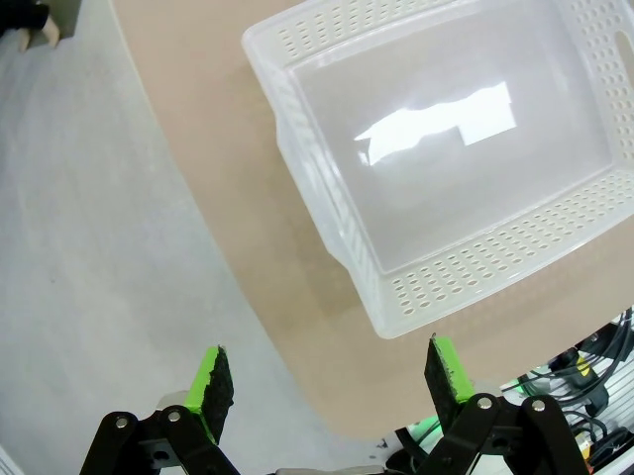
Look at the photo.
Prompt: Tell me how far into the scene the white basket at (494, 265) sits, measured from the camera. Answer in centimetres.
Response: 23.2 cm

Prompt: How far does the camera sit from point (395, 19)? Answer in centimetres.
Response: 23.7 cm

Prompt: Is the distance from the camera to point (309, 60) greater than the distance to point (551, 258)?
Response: yes

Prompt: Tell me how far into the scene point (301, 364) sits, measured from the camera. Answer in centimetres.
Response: 32.7 cm

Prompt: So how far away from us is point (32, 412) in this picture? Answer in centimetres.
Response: 156.3 cm

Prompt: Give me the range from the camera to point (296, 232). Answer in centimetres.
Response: 29.2 cm

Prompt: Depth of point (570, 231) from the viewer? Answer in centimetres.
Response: 21.6 cm

